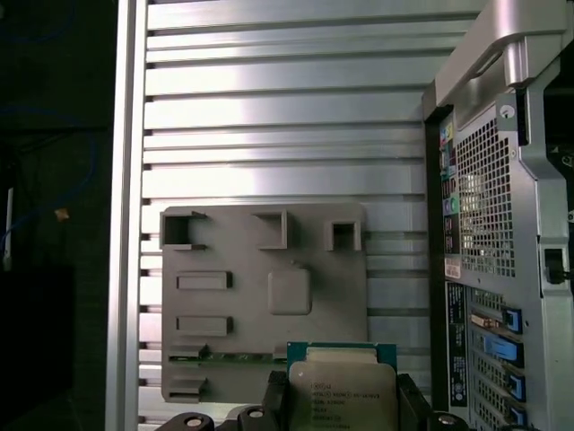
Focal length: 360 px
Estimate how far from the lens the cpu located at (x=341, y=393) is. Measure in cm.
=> 12.5 cm
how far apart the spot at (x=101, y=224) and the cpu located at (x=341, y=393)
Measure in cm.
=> 124.2 cm
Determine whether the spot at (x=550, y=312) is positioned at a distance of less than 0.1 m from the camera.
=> no
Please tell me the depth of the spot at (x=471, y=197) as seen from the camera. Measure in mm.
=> 288 mm
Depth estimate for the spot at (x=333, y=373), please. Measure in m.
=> 0.127 m
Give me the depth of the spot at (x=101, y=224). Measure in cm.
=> 118.8 cm
